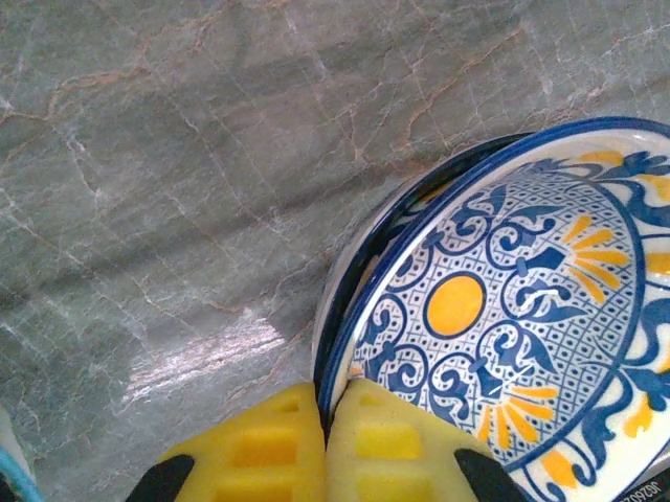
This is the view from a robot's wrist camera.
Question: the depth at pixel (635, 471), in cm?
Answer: 11.8 cm

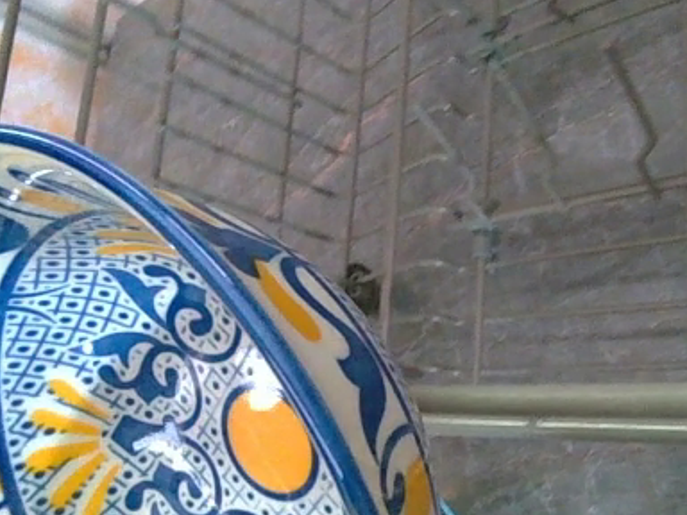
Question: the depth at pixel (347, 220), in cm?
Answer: 49.0 cm

